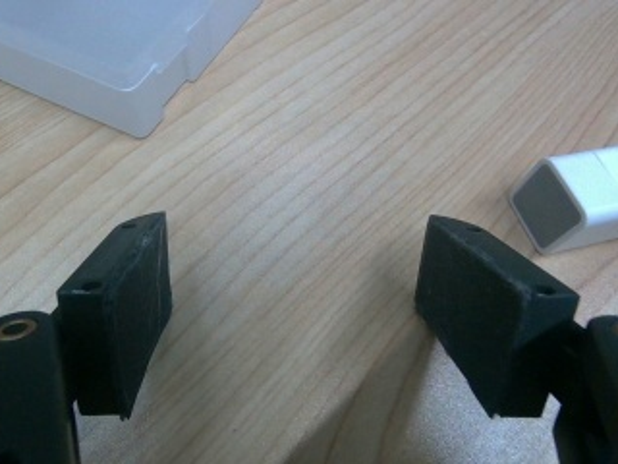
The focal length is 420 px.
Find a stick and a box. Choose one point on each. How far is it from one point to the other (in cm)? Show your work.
Stick: pixel (595, 194), depth ≈ 9.8 cm
Box: pixel (89, 49), depth ≈ 11.3 cm
Difference across the image ≈ 13.1 cm
Depth difference = 11.3 - 9.8 = 1.5 cm
Straight-line distance = √(difference across the image² + depth difference²) = √(13.1² + 1.5²) = 13.2 cm
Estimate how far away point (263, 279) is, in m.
0.109
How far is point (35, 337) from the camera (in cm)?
6.0
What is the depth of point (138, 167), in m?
0.125
